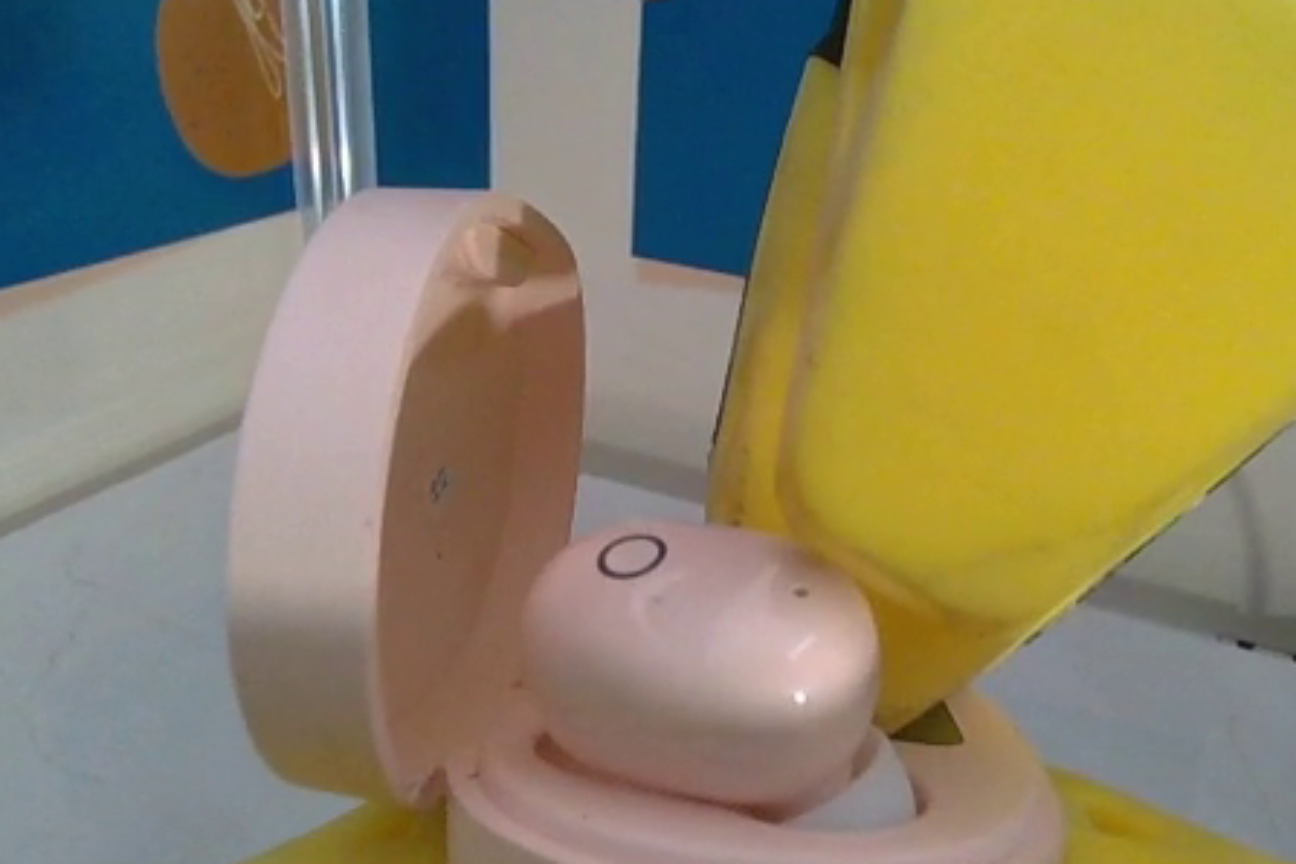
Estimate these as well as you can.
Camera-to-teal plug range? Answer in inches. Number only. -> not visible
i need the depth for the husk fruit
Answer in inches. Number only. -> not in frame
Is there a pink earbud in this image? Return a boolean. -> true
